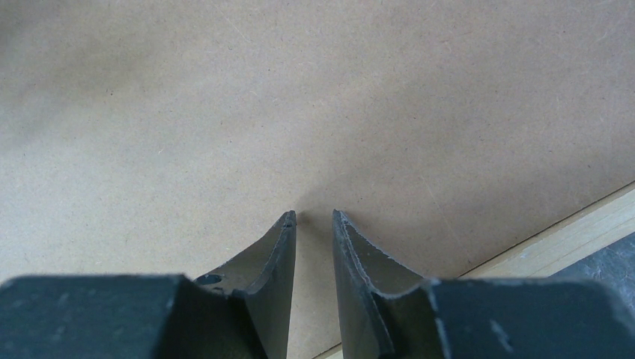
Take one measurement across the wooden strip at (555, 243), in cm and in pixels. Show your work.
Actual size ≈ 1.7 cm
Edge pixels: (547, 229), (567, 265)
Size in pixels = √((567 - 547)² + (265 - 229)²) = 41 px
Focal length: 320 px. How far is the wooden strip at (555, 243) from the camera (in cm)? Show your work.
Distance = focal length × actual size / size in pixels = 320 × 1.7 / 41 = 13.3 cm
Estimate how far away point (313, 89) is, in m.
0.152
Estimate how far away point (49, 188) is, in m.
0.176
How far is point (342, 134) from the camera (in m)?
0.152
